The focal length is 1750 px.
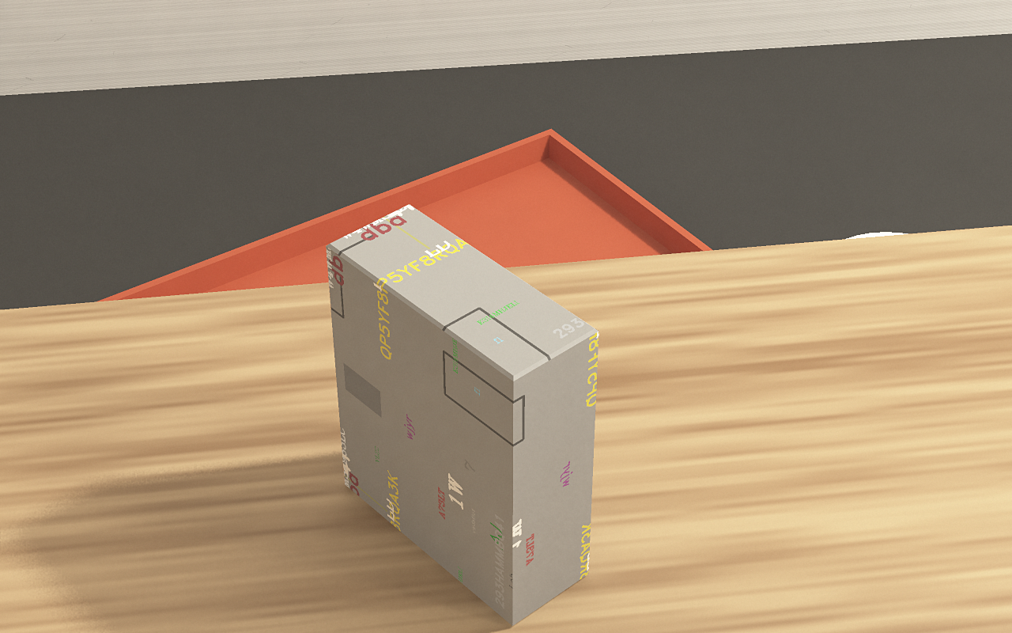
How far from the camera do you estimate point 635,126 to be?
1.120 metres

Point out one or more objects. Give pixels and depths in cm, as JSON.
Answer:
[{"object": "box", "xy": [465, 408], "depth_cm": 43.8}]

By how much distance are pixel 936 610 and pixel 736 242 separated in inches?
22.10

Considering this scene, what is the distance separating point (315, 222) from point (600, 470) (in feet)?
1.687

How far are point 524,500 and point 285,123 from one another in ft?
2.349

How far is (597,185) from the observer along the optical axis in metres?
1.050

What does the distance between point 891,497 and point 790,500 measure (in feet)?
0.097

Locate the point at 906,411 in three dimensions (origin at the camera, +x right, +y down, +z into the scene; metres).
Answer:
(0.123, 0.029, 0.538)

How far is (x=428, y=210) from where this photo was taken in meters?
1.041

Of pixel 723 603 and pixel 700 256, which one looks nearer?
pixel 723 603

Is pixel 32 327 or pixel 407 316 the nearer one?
pixel 407 316

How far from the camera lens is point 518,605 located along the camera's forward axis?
46.5cm

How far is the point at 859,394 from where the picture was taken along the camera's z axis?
544 millimetres

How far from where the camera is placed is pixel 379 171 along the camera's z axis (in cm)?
108.0

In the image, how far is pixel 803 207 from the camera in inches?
41.30

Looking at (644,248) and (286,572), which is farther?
(644,248)

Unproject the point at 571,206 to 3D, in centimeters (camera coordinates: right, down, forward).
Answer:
(3.9, -6.6, 104.5)

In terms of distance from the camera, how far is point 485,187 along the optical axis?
106.1 cm
